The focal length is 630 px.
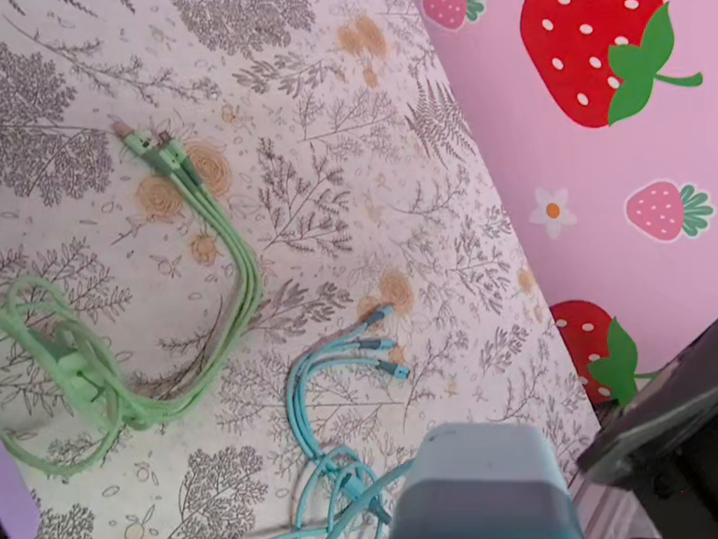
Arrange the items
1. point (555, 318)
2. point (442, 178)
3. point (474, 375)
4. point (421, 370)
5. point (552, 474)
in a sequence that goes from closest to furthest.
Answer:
1. point (552, 474)
2. point (421, 370)
3. point (474, 375)
4. point (442, 178)
5. point (555, 318)

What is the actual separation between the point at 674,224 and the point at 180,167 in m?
0.527

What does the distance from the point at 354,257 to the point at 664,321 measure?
1.354 feet

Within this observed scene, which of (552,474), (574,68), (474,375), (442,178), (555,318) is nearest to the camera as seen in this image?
(552,474)

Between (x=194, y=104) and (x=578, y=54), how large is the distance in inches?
17.73

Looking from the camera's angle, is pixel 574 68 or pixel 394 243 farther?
pixel 574 68

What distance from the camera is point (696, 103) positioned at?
61.8 cm

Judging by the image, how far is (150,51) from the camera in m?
0.451

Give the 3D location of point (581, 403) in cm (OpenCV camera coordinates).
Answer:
(26.0, 14.6, 70.2)

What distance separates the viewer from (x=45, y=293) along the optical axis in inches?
14.13

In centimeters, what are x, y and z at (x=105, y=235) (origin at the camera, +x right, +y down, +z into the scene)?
(-13.7, -2.0, 38.9)

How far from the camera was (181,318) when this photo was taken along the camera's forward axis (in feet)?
1.325

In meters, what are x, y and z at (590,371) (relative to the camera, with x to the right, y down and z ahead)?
(0.300, 0.124, 0.777)

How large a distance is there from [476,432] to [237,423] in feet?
1.024

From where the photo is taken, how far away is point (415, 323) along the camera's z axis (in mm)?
545

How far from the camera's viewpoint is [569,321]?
77.9 centimetres

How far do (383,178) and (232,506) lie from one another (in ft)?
0.970

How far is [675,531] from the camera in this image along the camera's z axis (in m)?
0.202

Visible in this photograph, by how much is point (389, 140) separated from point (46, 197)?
31.2 cm

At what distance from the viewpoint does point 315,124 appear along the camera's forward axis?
543 millimetres

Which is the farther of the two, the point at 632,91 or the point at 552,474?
the point at 632,91

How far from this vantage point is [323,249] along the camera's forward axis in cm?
50.1

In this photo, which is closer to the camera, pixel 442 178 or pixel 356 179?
pixel 356 179
